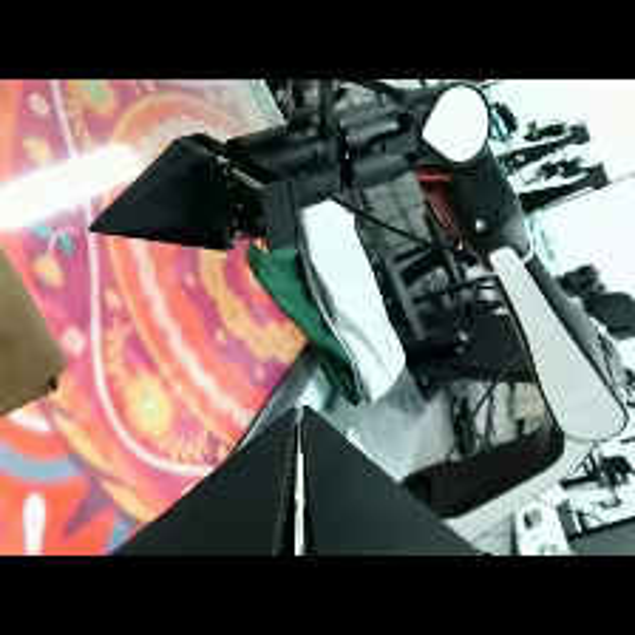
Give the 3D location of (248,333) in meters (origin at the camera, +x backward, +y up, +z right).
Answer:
(-0.859, -0.006, -0.060)

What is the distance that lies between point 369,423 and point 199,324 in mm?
406

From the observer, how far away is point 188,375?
0.728 meters

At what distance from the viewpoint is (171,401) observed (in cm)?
69.3

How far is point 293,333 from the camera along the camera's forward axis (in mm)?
957

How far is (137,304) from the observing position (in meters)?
0.686

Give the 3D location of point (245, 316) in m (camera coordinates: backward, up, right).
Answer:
(-0.863, 0.016, -0.064)

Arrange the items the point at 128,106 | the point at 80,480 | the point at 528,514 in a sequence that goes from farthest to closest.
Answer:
the point at 528,514 > the point at 128,106 > the point at 80,480

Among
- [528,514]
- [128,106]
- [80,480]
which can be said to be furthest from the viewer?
[528,514]

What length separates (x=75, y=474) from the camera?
1.831 ft

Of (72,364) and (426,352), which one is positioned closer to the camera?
(72,364)

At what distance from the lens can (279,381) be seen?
2.935ft

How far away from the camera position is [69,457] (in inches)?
22.00

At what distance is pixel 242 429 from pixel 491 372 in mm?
1099

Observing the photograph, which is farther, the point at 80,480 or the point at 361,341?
the point at 361,341

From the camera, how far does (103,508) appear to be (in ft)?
1.885

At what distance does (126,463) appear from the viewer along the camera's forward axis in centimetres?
61.4

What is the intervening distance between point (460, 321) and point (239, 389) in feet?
4.042

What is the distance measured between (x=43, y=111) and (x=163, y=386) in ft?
0.951

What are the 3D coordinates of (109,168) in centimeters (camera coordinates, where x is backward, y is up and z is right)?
(-71.1, 16.7, -19.5)

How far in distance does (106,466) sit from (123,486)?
0.025m

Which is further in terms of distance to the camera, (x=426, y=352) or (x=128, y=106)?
(x=426, y=352)

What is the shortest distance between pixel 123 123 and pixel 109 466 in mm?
387
